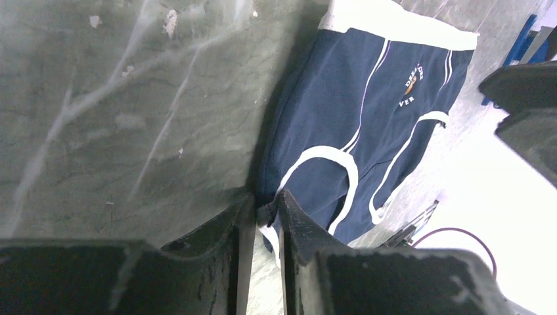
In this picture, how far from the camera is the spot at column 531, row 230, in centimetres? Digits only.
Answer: 62.4
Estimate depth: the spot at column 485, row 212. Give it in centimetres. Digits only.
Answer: 68.1
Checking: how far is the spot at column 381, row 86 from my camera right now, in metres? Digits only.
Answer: 0.179
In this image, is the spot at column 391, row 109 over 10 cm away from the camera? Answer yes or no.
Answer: yes
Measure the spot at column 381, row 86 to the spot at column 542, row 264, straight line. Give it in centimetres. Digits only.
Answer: 72.9
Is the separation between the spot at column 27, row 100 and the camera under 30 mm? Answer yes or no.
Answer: no
